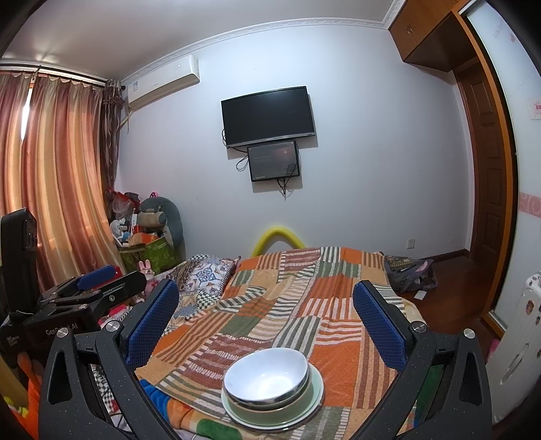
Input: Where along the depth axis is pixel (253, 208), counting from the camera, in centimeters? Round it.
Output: 176
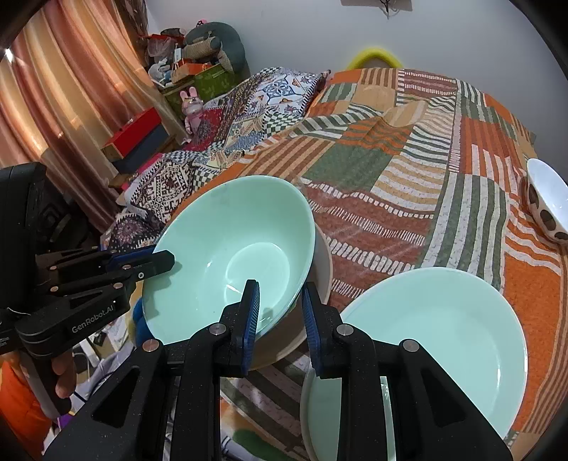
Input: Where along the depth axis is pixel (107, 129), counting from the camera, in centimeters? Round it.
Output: 99
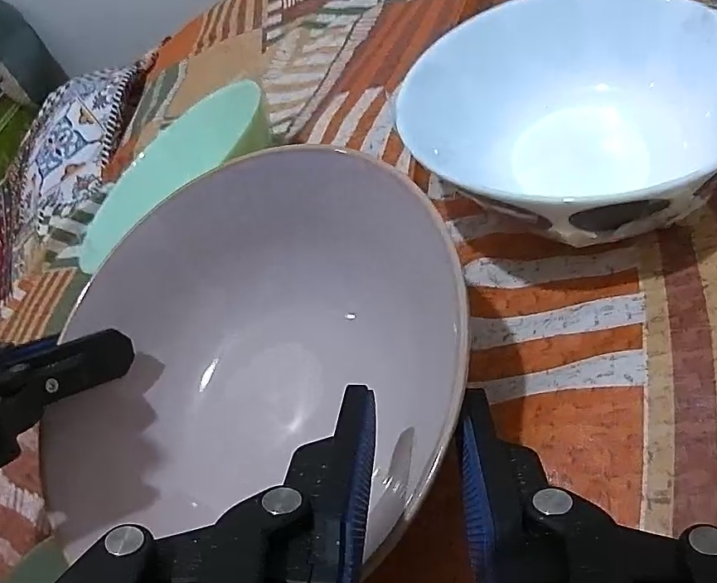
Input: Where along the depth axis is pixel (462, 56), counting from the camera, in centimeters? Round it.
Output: 21
